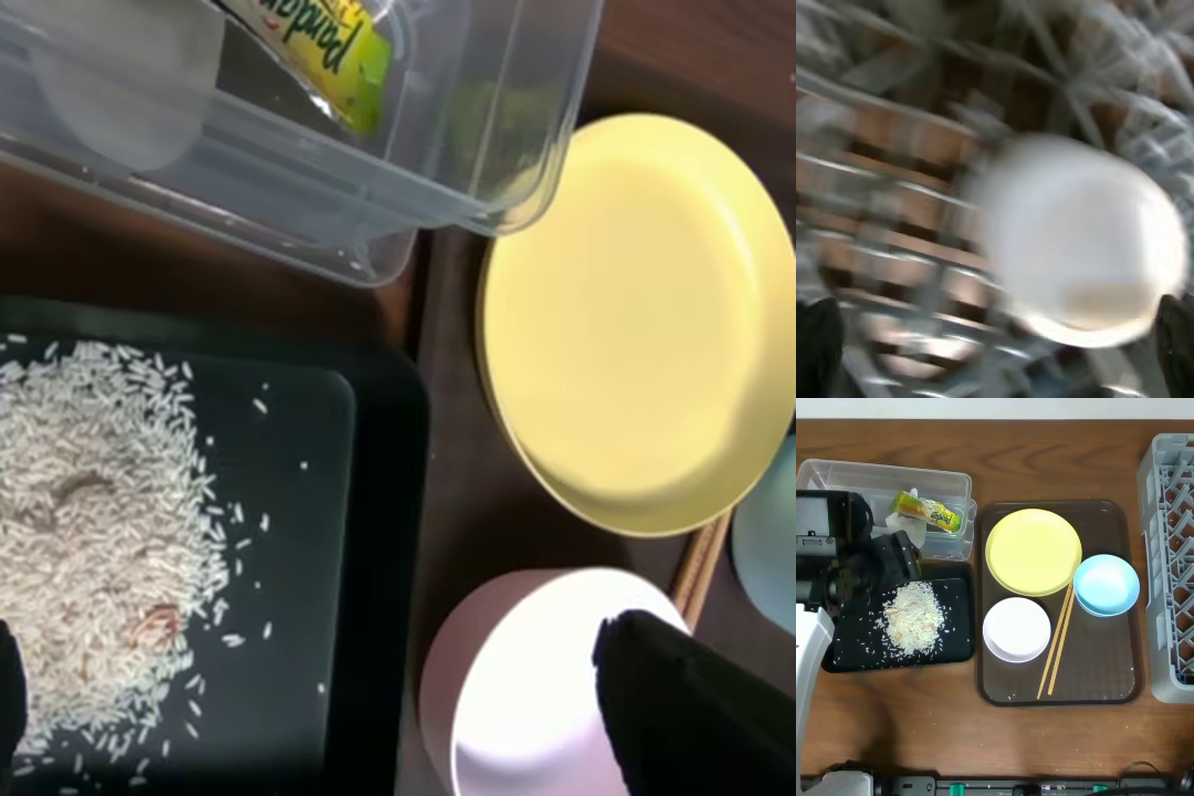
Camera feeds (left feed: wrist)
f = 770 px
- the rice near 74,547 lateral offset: 75 millimetres to the left
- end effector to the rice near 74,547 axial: 134 millimetres
